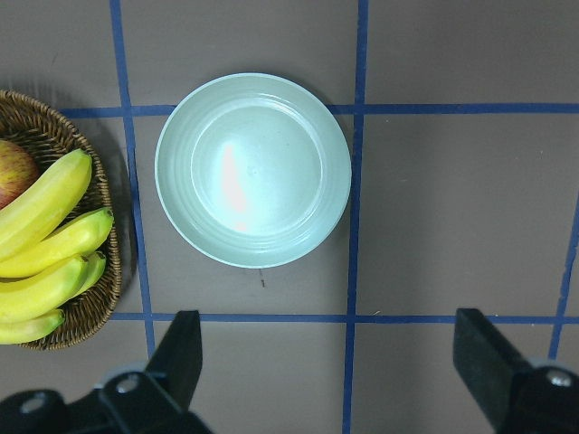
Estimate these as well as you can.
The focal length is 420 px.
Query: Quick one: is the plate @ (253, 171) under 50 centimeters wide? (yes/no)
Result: yes
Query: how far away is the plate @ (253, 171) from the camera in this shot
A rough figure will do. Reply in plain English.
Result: 44 centimeters or so.
